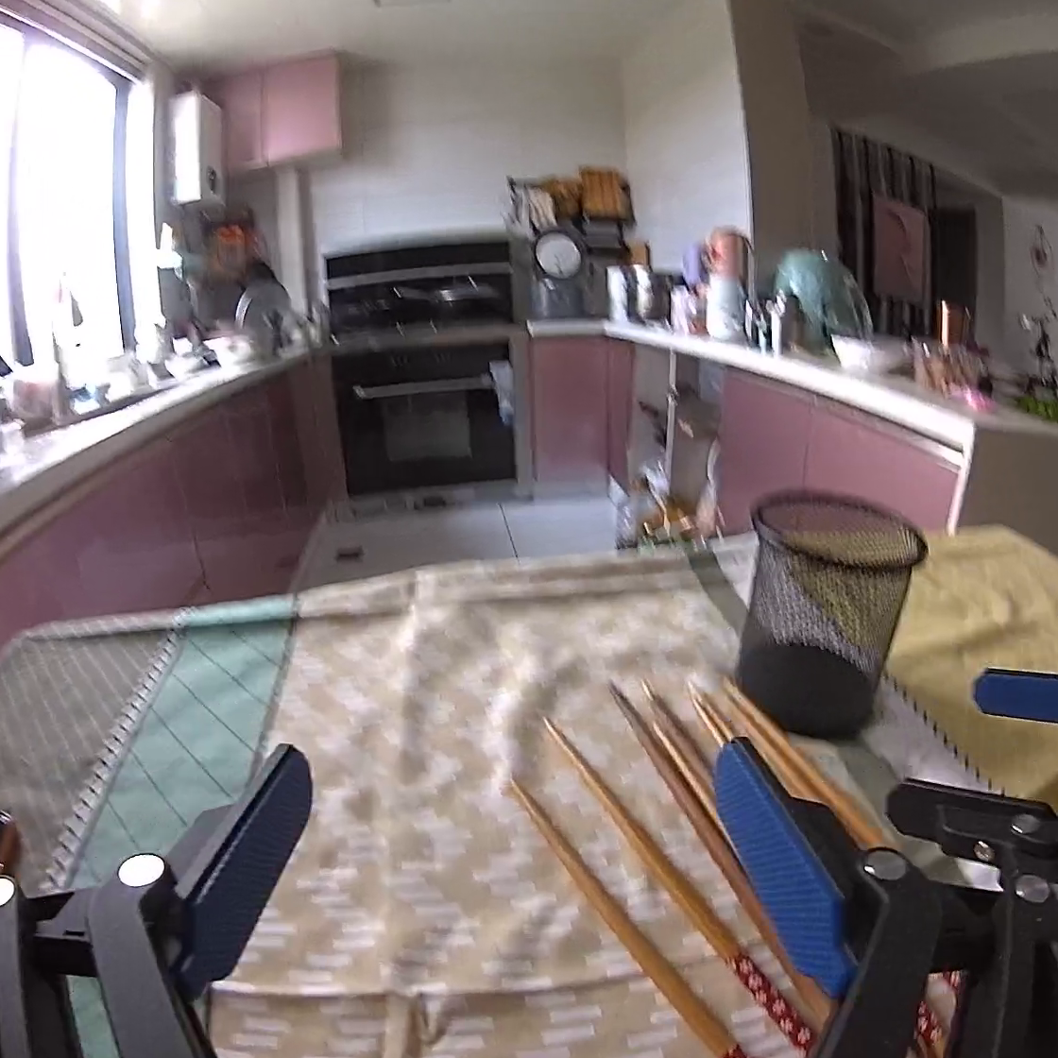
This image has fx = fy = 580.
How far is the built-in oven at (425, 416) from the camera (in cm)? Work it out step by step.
Physical span ~ 75.3 cm
Endpoints: (339, 425), (514, 407)
Span in pixels = sqrt((514 - 339)**2 + (425 - 407)**2) = 176 px
Distance = focal length * physical span / span in pixels = 580 * 75.3 / 176 = 248.1 cm
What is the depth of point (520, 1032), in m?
0.146
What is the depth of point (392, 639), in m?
0.347
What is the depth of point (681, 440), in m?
1.806
